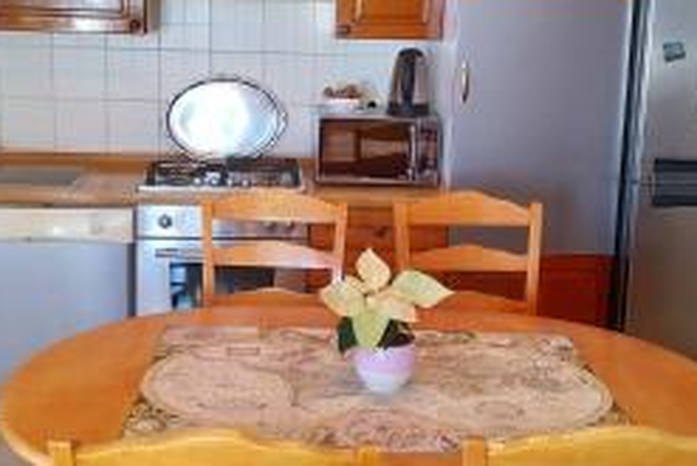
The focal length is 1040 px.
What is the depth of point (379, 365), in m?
1.903
